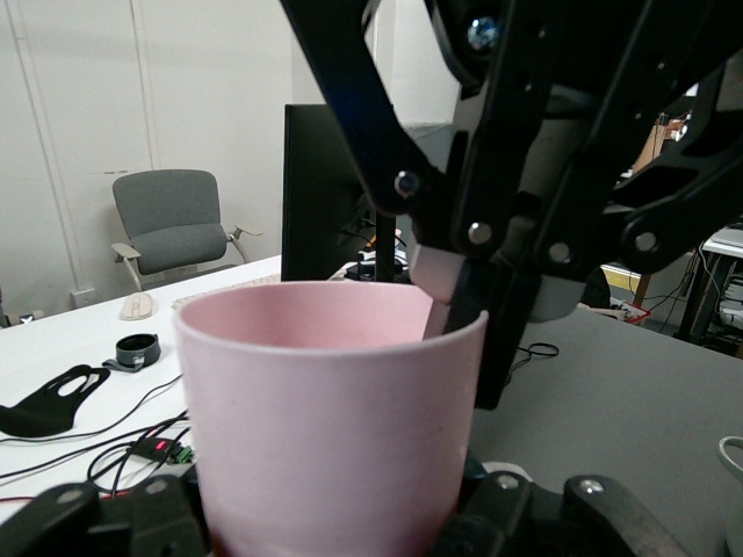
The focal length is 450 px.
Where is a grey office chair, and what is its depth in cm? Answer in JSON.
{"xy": [177, 225], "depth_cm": 204.5}
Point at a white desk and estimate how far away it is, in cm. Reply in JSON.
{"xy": [83, 348], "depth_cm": 87.8}
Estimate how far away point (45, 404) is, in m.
0.72
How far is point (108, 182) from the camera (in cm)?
195.5
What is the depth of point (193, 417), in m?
0.09
